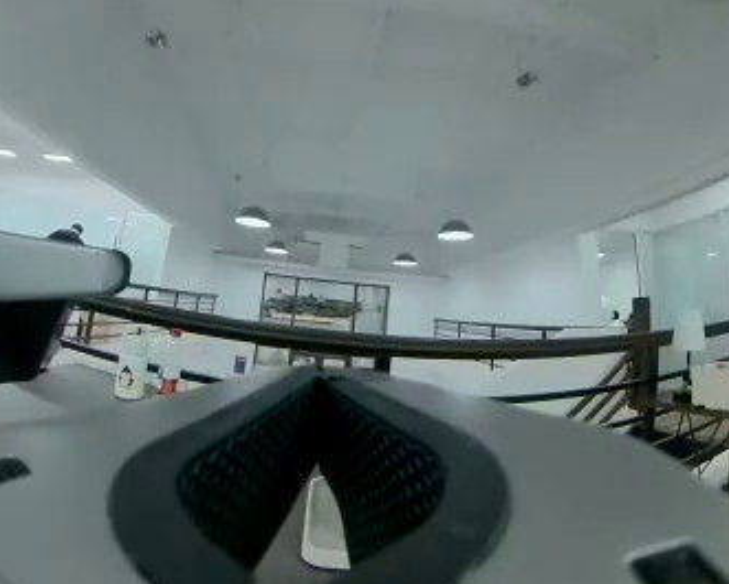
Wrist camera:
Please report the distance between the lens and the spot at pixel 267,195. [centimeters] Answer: 649
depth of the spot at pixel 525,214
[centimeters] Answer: 484
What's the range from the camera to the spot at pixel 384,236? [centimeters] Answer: 828
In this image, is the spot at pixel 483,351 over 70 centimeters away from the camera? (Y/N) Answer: Y
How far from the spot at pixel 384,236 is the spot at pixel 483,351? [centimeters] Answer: 714
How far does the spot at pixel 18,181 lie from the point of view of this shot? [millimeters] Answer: 4619
